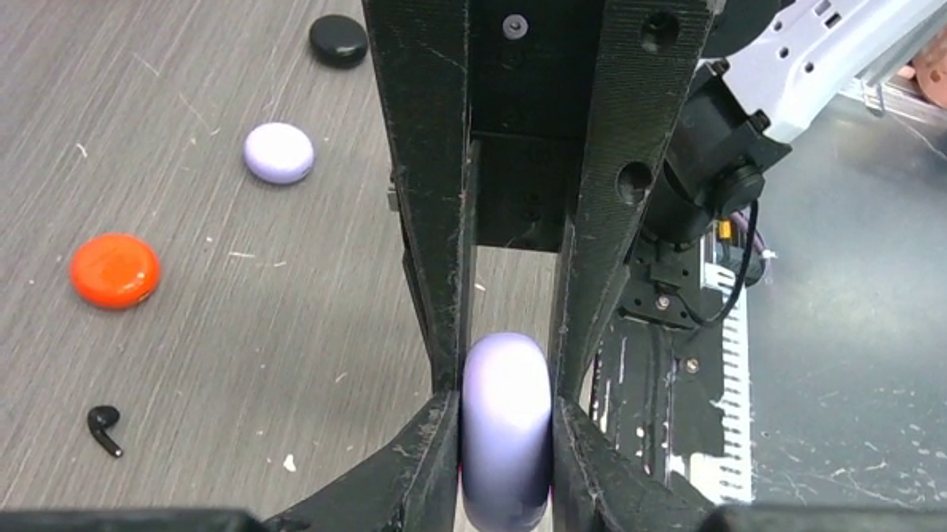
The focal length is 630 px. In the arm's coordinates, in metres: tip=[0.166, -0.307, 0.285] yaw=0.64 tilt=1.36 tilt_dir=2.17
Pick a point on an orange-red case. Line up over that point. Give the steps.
Orange-red case: at (116, 268)
Going straight down, the gripper lands at: (500, 407)
Error right in the picture ≈ -0.198 m
Error up in the picture ≈ 0.160 m
Picture right, in the arm's axes = (cos(yaw), sin(yaw)) = (cos(0.64), sin(0.64)) = (0.802, 0.597)
Picture up, in the arm's axes = (-sin(yaw), cos(yaw)) = (-0.597, 0.802)
Move = error right × picture right + error up × picture up = -0.198 × (0.802, 0.597) + 0.160 × (-0.597, 0.802) = (-0.254, 0.010) m
Goal = tip + move = (0.166, -0.307) + (-0.254, 0.010) = (-0.088, -0.297) m
Length of the move = √((-0.254)² + 0.010²) = 0.254 m
Lined up before moving (within 0.02 m)? 0.254 ≥ 0.02, so no
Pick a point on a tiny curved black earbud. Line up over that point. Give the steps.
Tiny curved black earbud: at (102, 419)
Going straight down, the gripper lands at: (500, 407)
Error right in the picture ≈ -0.184 m
Error up in the picture ≈ 0.066 m
Picture right, in the arm's axes = (cos(yaw), sin(yaw)) = (cos(0.64), sin(0.64)) = (0.802, 0.597)
Picture up, in the arm's axes = (-sin(yaw), cos(yaw)) = (-0.597, 0.802)
Move = error right × picture right + error up × picture up = -0.184 × (0.802, 0.597) + 0.066 × (-0.597, 0.802) = (-0.187, -0.057) m
Goal = tip + move = (0.166, -0.307) + (-0.187, -0.057) = (-0.021, -0.364) m
Length of the move = √((-0.187)² + (-0.057)²) = 0.195 m
Lined up before moving (within 0.02 m)? 0.195 ≥ 0.02, so no
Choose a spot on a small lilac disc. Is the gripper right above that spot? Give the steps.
Small lilac disc: at (277, 155)
Going straight down, the gripper lands at: (500, 407)
Error right in the picture ≈ -0.119 m
Error up in the picture ≈ 0.268 m
Picture right, in the arm's axes = (cos(yaw), sin(yaw)) = (cos(0.64), sin(0.64)) = (0.802, 0.597)
Picture up, in the arm's axes = (-sin(yaw), cos(yaw)) = (-0.597, 0.802)
Move = error right × picture right + error up × picture up = -0.119 × (0.802, 0.597) + 0.268 × (-0.597, 0.802) = (-0.255, 0.144) m
Goal = tip + move = (0.166, -0.307) + (-0.255, 0.144) = (-0.089, -0.163) m
Length of the move = √((-0.255)² + 0.144²) = 0.293 m
Lined up (within 0.02 m)? 0.293 ≥ 0.02, so no
